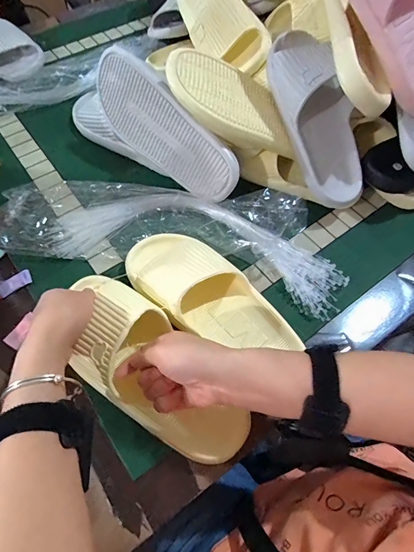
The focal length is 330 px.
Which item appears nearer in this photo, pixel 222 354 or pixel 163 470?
pixel 222 354

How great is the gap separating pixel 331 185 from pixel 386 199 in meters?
0.108

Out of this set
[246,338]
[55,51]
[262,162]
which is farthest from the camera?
[55,51]

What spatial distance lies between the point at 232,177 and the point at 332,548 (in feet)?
1.358

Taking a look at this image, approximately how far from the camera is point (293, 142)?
47.1 cm

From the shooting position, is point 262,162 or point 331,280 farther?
point 262,162

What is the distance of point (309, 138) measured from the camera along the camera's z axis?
1.518 ft

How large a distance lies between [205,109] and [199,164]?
0.075 m

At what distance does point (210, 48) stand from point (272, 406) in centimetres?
54.6

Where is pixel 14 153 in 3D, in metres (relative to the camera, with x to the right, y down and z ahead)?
(-0.323, -0.206, 0.568)

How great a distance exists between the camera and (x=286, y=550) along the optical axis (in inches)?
12.21

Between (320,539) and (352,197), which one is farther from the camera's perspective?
(352,197)

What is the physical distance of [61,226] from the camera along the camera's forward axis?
47.6 cm

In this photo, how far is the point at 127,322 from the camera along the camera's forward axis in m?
0.339

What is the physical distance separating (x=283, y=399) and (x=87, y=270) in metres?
0.312

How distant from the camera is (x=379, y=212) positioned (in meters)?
0.502

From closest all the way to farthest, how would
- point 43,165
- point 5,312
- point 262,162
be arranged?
point 5,312 → point 262,162 → point 43,165

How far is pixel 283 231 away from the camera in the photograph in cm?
46.9

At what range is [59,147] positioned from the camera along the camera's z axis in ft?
1.896

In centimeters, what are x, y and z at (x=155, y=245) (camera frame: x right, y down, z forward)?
(-6.7, -4.0, 43.9)

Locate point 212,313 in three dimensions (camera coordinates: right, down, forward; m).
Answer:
(0.007, 0.046, 0.405)

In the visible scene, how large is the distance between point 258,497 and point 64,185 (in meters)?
0.510

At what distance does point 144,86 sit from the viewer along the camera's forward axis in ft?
1.524
